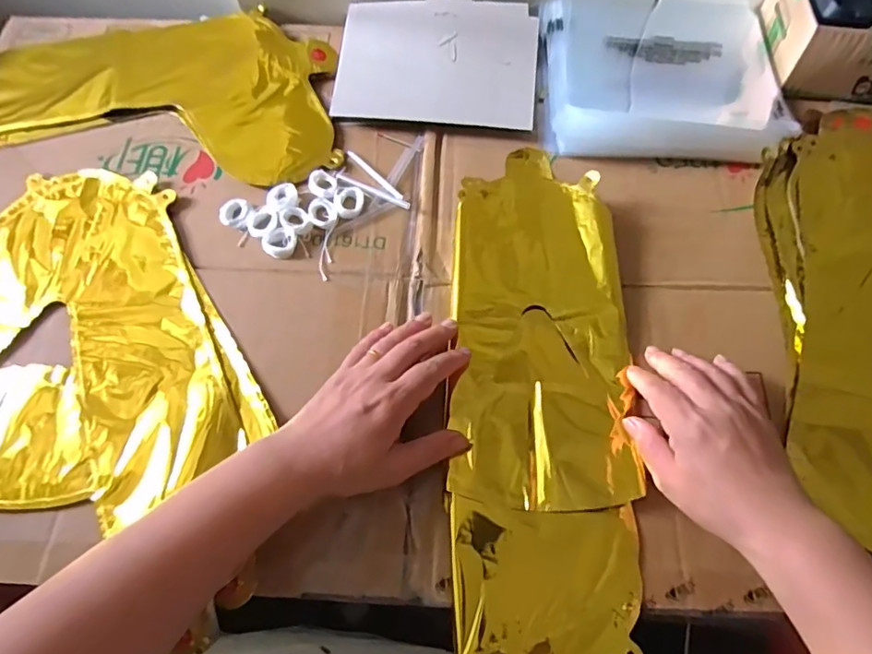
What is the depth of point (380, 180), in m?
0.490
